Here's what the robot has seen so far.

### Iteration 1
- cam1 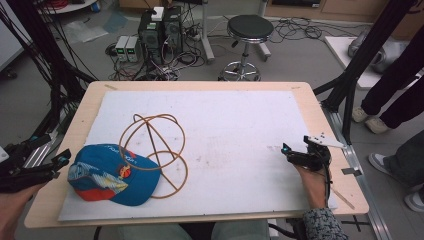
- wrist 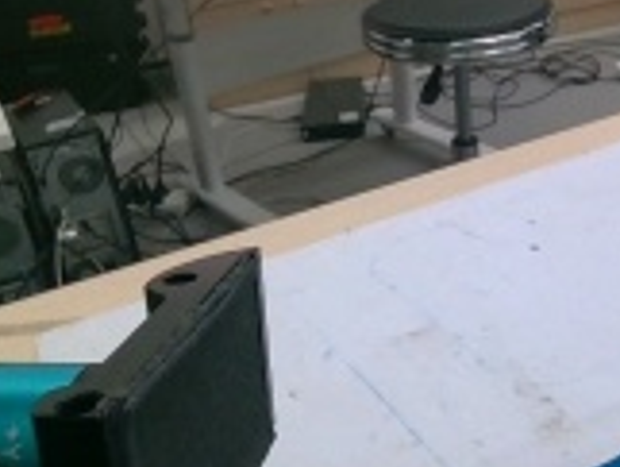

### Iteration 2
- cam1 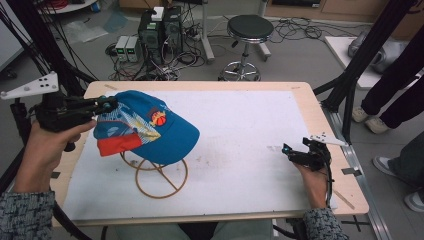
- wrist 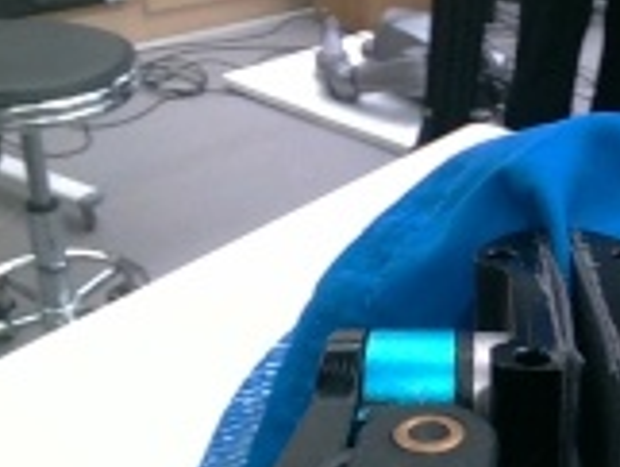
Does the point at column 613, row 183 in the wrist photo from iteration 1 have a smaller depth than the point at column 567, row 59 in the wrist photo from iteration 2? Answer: yes
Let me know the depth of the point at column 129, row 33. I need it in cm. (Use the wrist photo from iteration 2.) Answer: 304.5
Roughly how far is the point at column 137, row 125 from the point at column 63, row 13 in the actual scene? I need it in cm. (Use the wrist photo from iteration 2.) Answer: 66.9
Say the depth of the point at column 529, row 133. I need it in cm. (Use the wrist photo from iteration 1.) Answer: 229.4
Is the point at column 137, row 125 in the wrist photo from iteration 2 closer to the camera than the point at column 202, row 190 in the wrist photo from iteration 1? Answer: no
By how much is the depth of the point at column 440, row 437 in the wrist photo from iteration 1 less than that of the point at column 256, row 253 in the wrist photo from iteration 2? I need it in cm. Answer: 29.8
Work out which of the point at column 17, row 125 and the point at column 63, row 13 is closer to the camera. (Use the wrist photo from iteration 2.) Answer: point at column 17, row 125
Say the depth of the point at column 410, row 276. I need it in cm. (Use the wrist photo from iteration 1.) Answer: 49.1
